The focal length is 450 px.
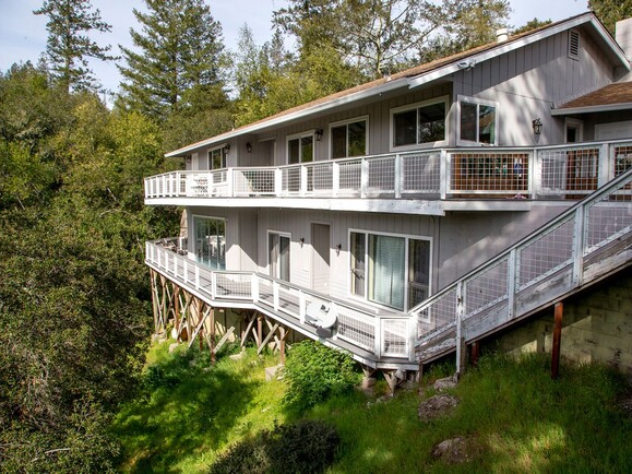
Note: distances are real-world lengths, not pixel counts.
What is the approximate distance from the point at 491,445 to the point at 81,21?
5014cm

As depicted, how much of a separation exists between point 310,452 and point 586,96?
1134 centimetres

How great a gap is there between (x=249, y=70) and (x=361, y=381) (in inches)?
1430

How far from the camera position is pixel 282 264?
15.6 meters

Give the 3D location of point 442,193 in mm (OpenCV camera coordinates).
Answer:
(2359, -801, 8285)

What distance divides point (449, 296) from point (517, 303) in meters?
1.46

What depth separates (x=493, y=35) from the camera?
29.9 meters

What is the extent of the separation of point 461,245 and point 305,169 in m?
4.65

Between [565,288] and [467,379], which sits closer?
[565,288]

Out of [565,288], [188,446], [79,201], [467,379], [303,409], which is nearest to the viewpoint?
[565,288]

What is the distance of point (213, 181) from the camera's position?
15.7m

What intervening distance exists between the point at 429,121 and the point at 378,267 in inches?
148

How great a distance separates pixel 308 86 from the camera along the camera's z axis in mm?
31150

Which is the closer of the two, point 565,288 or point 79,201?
point 565,288

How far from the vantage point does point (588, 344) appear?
23.1 ft

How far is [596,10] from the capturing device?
27.0 m

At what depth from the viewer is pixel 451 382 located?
7.77 metres

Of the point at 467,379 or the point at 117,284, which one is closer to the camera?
the point at 467,379

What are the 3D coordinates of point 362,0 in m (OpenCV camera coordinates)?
(3.27, -16.42, 31.08)

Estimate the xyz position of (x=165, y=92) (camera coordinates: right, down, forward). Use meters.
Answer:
(-13.32, -12.81, 40.08)

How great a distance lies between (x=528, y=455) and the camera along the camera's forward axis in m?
5.24

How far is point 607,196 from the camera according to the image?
19.3ft

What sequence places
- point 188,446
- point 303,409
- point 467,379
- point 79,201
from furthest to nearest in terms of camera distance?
1. point 79,201
2. point 188,446
3. point 303,409
4. point 467,379
